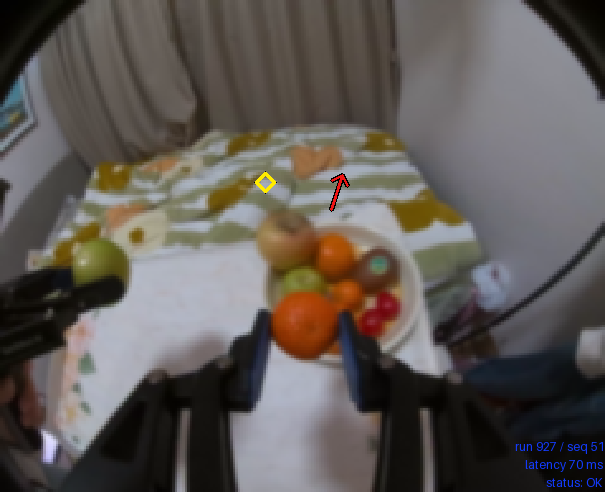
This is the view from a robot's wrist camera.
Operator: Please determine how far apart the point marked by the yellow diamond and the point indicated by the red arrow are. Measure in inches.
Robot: ~11.0 inches.
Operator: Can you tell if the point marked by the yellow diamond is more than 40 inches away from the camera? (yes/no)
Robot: No.
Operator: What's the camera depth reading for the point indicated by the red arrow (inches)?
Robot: ~31.2 inches.
